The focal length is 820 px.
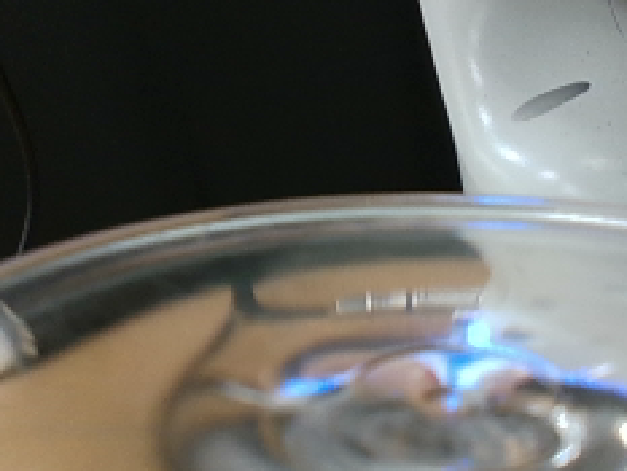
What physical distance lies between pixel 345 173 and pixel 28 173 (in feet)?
0.74

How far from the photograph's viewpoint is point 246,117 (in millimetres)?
581

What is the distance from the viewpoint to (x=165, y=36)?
1.881 feet

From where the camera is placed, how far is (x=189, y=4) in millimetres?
565

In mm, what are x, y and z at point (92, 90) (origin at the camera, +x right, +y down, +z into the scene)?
(-154, -102, 588)

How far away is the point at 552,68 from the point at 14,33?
0.45 metres

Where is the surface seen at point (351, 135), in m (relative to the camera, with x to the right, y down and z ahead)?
(0.026, -0.070, 0.573)

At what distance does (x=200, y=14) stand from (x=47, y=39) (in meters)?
0.11

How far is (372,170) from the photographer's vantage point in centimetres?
57.8

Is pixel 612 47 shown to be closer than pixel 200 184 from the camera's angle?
Yes

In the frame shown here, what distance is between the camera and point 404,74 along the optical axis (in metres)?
0.56

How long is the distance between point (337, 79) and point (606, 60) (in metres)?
0.34

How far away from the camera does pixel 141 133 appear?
1.943 ft

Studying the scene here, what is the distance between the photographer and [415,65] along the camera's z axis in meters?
0.56

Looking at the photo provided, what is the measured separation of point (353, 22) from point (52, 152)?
23.3 centimetres

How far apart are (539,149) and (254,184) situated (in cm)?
36.5

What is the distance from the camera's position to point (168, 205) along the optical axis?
609 millimetres

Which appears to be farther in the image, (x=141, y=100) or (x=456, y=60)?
(x=141, y=100)

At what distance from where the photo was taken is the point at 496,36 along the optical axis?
9.94 inches

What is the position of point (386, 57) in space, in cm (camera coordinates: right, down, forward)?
(4.9, -12.1, 55.6)

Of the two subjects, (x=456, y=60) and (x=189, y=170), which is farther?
(x=189, y=170)
